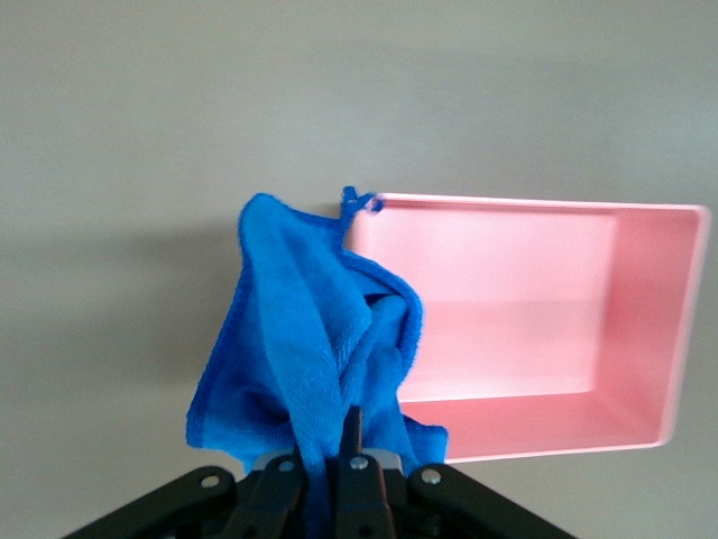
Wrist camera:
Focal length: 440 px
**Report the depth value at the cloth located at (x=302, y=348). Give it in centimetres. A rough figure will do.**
14cm

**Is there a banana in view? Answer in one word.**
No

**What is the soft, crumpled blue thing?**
A cloth

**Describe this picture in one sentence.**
A black gripper holds a blue cloth next to an empty pink rectangular container on a plain grey surface.

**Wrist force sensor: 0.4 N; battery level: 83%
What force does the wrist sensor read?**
0.4 N

